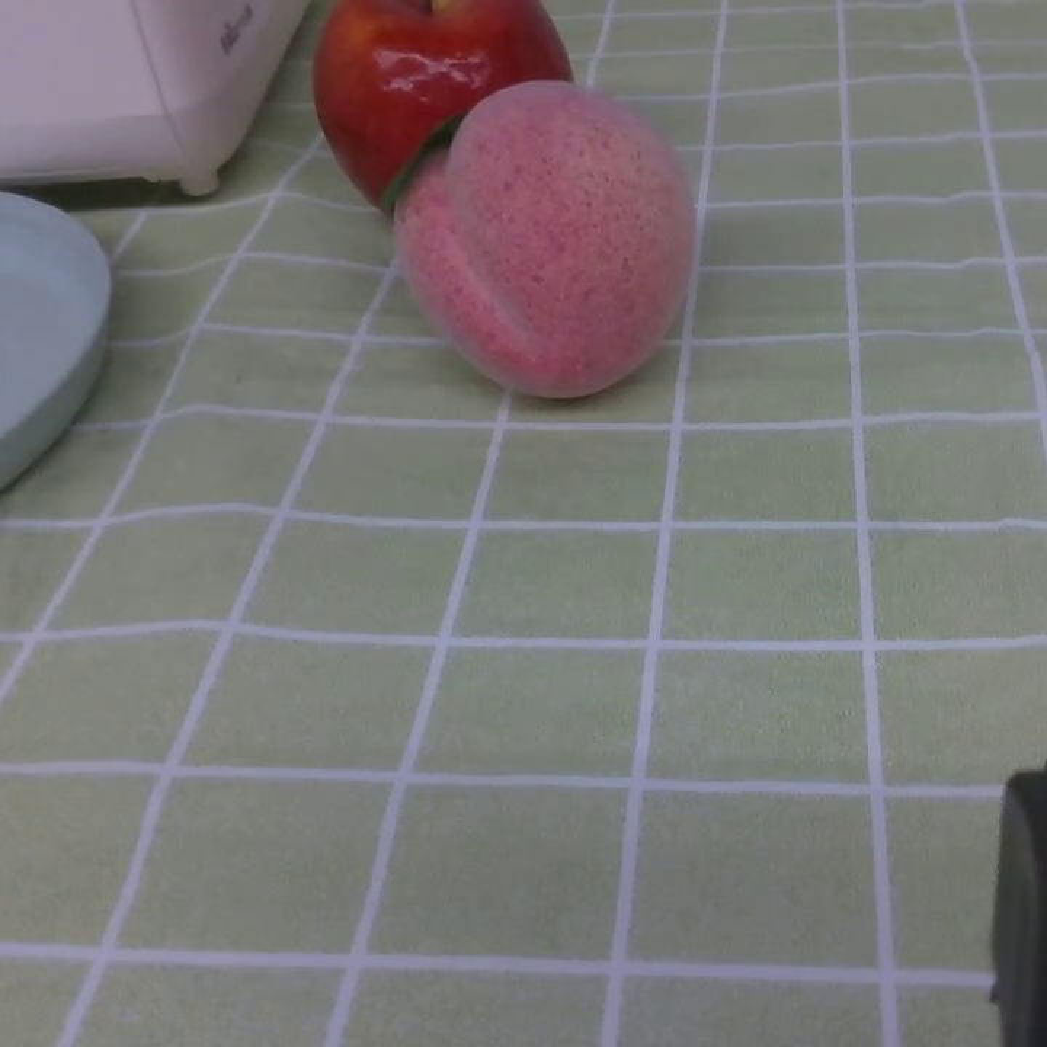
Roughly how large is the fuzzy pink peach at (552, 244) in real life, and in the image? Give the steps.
Real size ≈ 7.7 cm
Edge pixels: (461, 353), (652, 126)
Size in the image = sqrt((652 - 461)^2 + (353 - 126)^2) = 297 px
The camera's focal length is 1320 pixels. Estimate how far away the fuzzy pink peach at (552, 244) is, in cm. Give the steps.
Distance = focal length * real size / size in the image = 1320 * 7.7 / 297 = 34.2 cm
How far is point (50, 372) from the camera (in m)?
0.378
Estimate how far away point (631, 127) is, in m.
0.340
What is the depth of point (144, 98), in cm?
41.3
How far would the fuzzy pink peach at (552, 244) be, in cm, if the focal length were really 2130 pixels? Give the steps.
Distance = focal length * real size / size in the image = 2130 * 7.7 / 297 = 55.2 cm
